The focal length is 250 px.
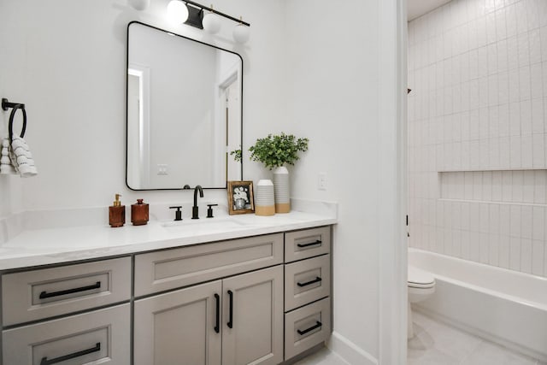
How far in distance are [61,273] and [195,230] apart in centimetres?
51

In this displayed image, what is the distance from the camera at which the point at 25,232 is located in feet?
3.78

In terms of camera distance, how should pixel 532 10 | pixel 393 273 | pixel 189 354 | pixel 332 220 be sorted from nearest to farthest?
pixel 189 354 < pixel 393 273 < pixel 332 220 < pixel 532 10

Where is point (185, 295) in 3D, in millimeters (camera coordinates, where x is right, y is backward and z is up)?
(-377, -1080, -485)

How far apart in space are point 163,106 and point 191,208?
659mm

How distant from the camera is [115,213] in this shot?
128 centimetres

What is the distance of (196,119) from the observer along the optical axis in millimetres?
1679

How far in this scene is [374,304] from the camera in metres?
1.40

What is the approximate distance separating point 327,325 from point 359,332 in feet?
0.66

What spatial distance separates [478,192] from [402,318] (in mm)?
1702

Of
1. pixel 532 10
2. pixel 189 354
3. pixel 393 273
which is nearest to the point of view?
pixel 189 354

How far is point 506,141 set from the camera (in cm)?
213

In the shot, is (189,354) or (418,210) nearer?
(189,354)

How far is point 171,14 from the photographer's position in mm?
1482

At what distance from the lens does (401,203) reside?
4.30 ft

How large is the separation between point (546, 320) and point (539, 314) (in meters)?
0.04

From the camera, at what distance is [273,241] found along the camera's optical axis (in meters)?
1.35

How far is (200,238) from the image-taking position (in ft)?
3.60

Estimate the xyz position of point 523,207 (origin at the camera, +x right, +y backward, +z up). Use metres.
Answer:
(2.04, -2.05, -0.20)

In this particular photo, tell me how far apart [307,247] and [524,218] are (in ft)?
6.32

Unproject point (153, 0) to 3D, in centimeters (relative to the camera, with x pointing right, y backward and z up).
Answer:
(-73, -152, 110)

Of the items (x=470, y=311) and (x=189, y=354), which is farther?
(x=470, y=311)

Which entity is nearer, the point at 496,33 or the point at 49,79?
the point at 49,79
